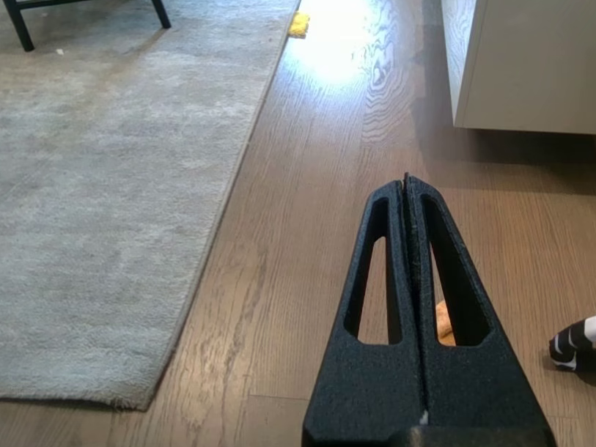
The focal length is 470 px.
Input: What's the 3D distance point (30, 223) to point (387, 100), in cm?
Output: 86.3
Input: Point (33, 89) — depth, in cm?
Output: 135.1
Input: Using depth, how far is point (223, 102) from point (155, 129), in cm?
Output: 18.5
